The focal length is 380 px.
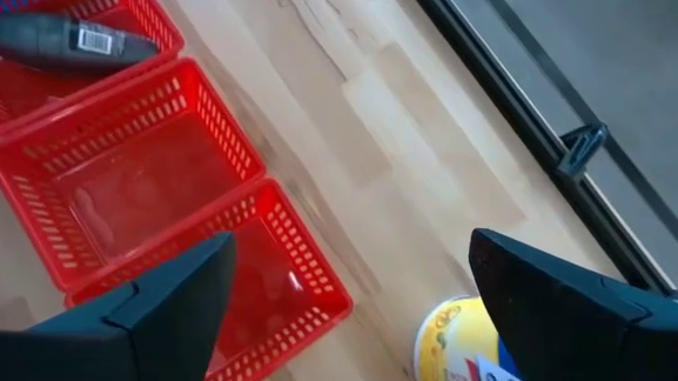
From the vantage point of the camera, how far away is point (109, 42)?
0.296 metres

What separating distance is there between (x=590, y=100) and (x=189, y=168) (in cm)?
159.0

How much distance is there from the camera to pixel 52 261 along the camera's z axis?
0.760 ft

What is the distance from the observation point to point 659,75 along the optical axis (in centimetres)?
156.1

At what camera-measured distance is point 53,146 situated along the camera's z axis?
0.883 ft

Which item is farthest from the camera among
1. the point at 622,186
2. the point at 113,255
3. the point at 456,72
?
the point at 622,186

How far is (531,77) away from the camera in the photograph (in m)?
1.414

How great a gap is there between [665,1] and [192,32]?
2130 millimetres

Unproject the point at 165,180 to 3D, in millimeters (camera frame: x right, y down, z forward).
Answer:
(-145, -8, 313)

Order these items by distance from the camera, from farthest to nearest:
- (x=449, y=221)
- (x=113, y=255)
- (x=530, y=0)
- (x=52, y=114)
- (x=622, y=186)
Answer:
(x=530, y=0) → (x=622, y=186) → (x=449, y=221) → (x=113, y=255) → (x=52, y=114)

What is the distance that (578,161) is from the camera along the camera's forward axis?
0.382 m

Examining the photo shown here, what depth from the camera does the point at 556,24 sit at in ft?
4.952

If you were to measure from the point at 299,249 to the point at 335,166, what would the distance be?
94 millimetres

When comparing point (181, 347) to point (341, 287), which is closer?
point (181, 347)

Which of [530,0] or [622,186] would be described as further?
[530,0]

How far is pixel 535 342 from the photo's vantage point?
3.24 inches

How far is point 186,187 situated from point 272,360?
6.11 inches

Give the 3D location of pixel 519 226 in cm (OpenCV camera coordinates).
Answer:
(17.8, 3.5, 38.2)

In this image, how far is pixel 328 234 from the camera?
336 mm

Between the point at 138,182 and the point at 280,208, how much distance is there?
4.94 inches

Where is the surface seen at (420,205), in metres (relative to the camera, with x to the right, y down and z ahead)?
(0.076, 0.014, 0.363)

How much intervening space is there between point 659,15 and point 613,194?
0.889m

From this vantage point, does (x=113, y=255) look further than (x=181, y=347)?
Yes
